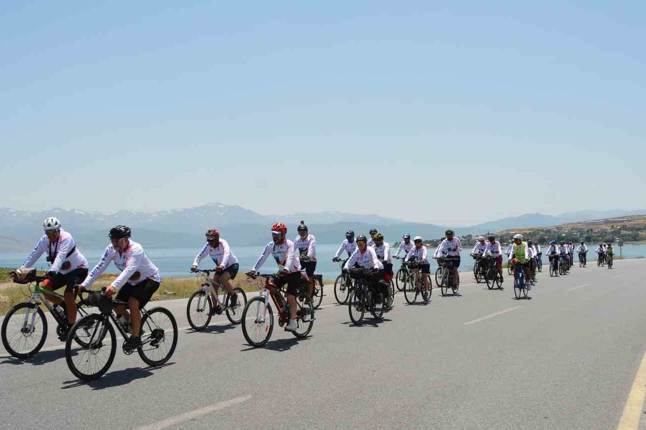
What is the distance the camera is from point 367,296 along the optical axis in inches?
507

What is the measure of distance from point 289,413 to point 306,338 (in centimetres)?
474

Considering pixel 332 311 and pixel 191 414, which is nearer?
pixel 191 414

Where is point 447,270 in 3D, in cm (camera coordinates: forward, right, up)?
(1996, 449, -201)

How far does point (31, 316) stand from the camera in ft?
27.8

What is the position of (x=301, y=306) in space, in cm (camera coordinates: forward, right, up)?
(1037, -40, -173)

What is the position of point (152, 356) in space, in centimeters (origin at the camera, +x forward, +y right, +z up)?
(785, -243, -202)

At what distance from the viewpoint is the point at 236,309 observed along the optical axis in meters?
12.2

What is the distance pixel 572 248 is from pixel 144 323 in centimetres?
3759

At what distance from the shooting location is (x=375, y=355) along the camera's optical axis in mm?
8640

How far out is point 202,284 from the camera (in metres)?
11.5

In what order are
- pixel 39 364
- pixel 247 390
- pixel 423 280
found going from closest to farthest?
pixel 247 390, pixel 39 364, pixel 423 280

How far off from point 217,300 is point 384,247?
6552mm

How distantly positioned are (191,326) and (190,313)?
1.03ft

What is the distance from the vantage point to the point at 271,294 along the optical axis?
32.7ft

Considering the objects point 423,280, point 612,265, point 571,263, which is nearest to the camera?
point 423,280

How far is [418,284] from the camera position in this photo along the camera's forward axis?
57.5 feet

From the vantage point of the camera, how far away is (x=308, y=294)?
11.8m

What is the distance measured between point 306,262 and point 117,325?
25.7 ft

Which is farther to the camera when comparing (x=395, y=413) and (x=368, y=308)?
(x=368, y=308)

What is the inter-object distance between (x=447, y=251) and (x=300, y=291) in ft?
33.0

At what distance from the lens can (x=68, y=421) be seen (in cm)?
532

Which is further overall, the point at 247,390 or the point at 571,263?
the point at 571,263
